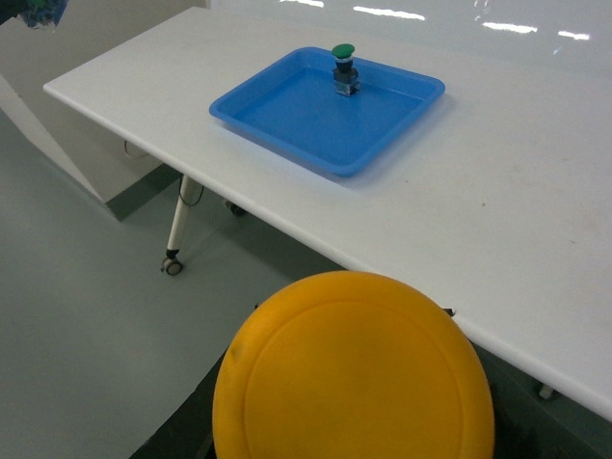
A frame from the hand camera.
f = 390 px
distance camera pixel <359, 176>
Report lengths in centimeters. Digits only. 52.3
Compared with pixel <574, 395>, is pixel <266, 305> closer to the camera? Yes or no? yes
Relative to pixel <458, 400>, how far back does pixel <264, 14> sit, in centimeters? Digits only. 92.3
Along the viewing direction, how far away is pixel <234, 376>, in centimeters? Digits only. 6.9
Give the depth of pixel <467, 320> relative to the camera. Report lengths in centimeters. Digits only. 37.0
